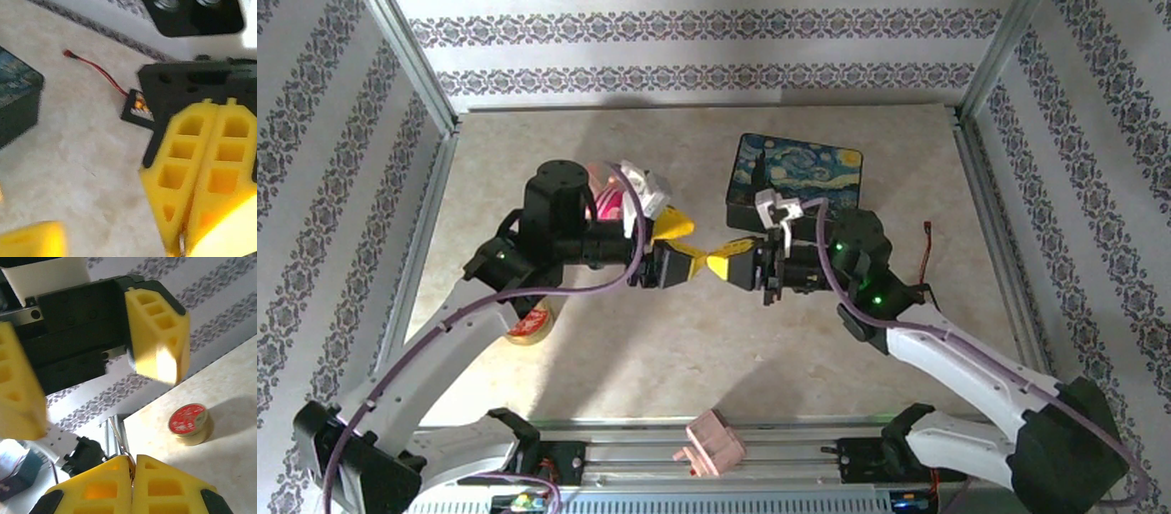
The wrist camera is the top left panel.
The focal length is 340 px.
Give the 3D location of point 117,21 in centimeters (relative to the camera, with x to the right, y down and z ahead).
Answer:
(-2.4, -24.4, 77.4)

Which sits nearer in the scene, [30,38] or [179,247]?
[179,247]

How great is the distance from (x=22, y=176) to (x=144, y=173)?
1.163ft

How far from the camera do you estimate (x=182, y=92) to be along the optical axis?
15.7 centimetres

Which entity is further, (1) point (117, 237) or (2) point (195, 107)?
(1) point (117, 237)

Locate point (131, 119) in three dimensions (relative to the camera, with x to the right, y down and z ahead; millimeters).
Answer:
(7, -15, 569)

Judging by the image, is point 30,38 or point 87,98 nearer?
point 87,98

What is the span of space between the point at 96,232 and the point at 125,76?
318 millimetres

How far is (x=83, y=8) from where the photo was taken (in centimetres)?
78.7

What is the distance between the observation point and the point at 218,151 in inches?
5.08

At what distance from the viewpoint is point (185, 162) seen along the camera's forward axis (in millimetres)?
133

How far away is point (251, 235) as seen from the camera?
0.12 m

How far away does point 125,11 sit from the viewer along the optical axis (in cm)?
75.2

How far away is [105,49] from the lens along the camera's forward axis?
27.33 inches

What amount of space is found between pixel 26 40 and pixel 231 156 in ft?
1.94

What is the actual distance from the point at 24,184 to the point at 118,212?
12.4 centimetres

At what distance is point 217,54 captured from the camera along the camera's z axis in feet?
0.57

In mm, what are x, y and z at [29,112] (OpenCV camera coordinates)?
(-132, -22, 481)

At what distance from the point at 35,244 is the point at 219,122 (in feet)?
0.28

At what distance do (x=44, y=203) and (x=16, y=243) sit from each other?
1.225 ft

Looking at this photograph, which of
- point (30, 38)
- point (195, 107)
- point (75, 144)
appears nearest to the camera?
point (195, 107)

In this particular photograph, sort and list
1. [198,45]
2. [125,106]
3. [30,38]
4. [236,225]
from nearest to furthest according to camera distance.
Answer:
[236,225], [198,45], [125,106], [30,38]

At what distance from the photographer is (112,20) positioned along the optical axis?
0.78 metres
